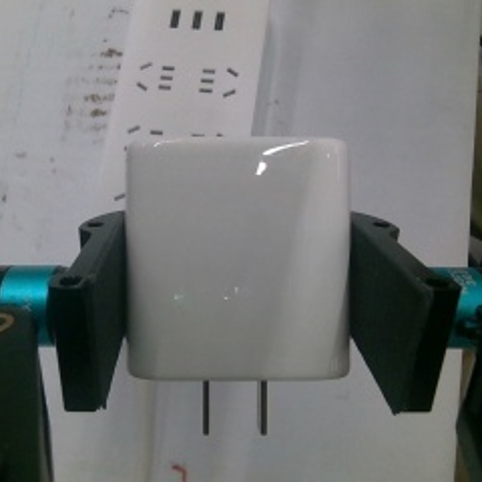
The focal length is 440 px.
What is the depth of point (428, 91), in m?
0.270
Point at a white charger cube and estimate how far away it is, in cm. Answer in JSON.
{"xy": [237, 201], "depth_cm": 9.2}
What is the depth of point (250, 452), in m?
0.245
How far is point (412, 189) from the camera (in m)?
0.261
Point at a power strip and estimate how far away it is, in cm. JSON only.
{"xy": [195, 39], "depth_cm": 26.6}
